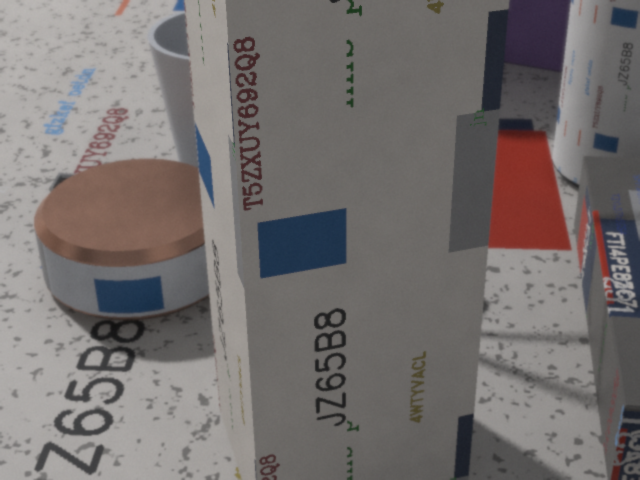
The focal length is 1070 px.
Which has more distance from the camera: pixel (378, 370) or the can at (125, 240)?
the can at (125, 240)
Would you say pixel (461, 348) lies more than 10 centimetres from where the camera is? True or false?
true
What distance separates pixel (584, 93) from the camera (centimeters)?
about 50.5 centimetres
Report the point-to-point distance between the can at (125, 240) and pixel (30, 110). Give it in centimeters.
about 21.5 centimetres
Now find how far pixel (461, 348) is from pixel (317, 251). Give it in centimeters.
about 6.4 centimetres
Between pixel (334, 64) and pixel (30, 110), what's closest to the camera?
pixel (334, 64)
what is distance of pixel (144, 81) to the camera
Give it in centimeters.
about 64.8 centimetres
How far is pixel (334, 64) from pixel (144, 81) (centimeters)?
about 40.1 centimetres
